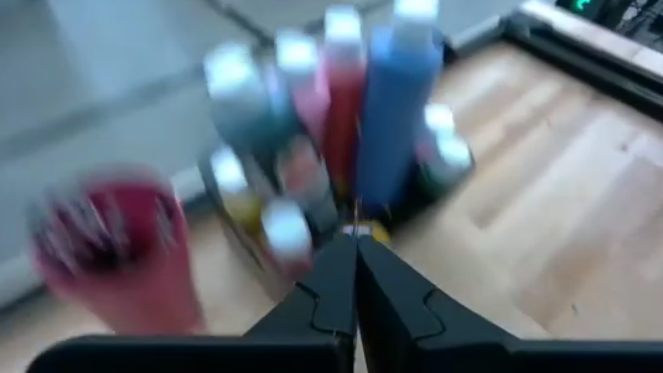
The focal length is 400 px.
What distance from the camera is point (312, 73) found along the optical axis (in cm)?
26.3

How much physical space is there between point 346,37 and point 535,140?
0.32m

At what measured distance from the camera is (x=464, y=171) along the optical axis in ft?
1.02

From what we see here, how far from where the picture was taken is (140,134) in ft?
5.34

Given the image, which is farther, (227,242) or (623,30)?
(623,30)

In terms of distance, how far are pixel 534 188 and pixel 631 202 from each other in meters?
0.10

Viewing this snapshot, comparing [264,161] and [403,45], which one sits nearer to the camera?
[264,161]

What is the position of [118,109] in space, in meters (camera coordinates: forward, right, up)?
(1.711, -0.931, 0.335)

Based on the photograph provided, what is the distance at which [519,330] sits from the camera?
0.33m

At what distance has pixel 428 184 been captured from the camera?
0.32 meters

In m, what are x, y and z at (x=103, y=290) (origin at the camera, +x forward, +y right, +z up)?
(0.188, -0.110, -0.050)

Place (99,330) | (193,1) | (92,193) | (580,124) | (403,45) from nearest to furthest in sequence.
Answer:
(92,193) → (403,45) → (99,330) → (580,124) → (193,1)

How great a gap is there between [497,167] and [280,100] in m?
0.31

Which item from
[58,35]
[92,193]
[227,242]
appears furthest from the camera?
[58,35]

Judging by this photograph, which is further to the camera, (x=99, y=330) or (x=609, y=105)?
(x=609, y=105)

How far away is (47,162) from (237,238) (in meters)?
1.55

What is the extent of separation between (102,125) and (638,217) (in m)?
1.79

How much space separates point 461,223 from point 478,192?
5.0 cm

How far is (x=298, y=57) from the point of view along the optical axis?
0.26 metres

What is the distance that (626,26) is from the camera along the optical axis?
2096 millimetres

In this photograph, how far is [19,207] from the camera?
1334 millimetres

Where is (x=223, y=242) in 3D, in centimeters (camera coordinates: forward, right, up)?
(35.6, -9.7, -5.0)

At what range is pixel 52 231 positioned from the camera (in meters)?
0.21
